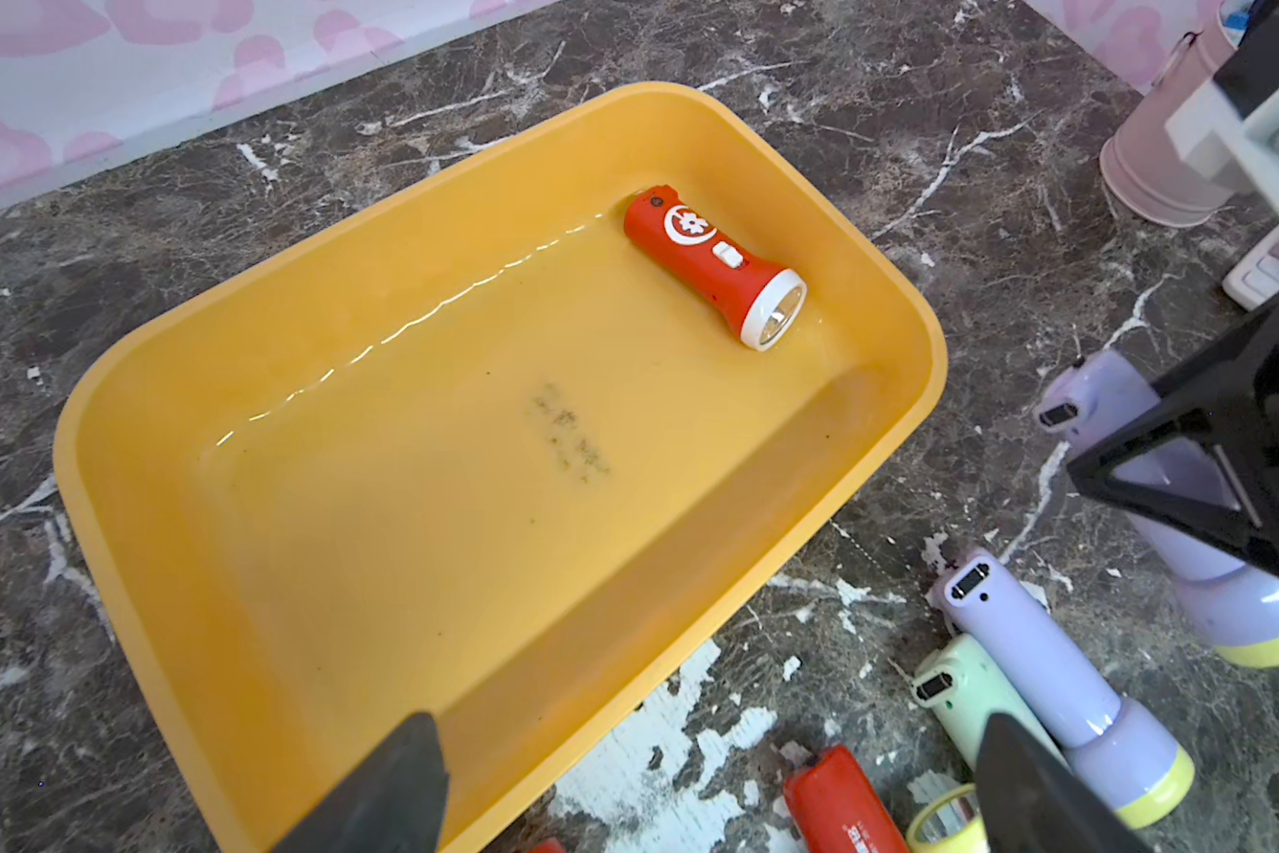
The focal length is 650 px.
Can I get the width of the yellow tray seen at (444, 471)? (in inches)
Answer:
About 9.8 inches.
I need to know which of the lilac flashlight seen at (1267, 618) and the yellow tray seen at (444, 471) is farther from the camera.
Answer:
The yellow tray.
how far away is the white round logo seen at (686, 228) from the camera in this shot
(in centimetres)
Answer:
About 38.3 centimetres.
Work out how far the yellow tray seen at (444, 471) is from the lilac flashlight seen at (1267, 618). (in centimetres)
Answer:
About 35.5 centimetres.
